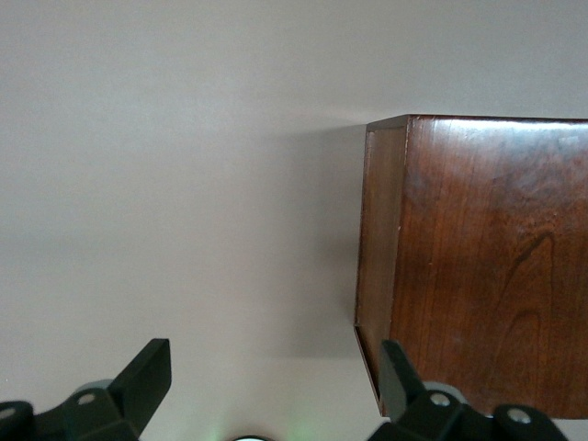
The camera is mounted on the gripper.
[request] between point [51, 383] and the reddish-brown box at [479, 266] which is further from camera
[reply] point [51, 383]
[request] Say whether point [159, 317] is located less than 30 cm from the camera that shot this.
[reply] No
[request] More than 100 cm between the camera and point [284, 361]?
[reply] No
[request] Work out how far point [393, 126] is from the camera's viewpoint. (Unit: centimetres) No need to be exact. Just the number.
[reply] 40
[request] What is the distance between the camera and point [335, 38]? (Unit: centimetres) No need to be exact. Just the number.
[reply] 52
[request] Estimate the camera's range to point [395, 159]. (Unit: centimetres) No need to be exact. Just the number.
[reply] 39
